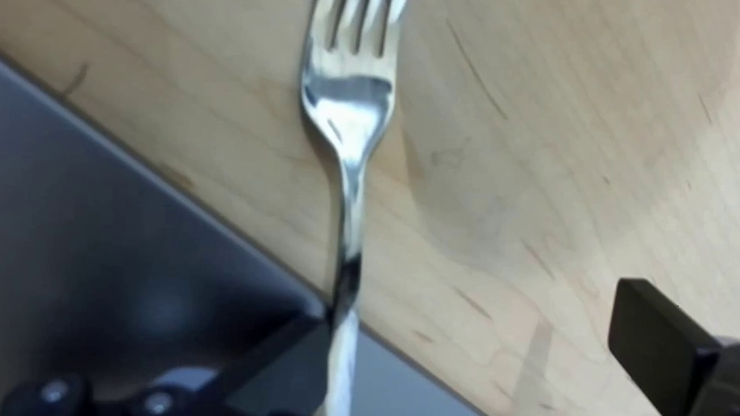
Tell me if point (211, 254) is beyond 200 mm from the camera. No
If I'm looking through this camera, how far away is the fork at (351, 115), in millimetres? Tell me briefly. Looks like 143 mm.
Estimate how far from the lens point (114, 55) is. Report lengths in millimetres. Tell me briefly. About 118 mm.
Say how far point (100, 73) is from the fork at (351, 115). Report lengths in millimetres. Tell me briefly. The distance is about 56 mm.
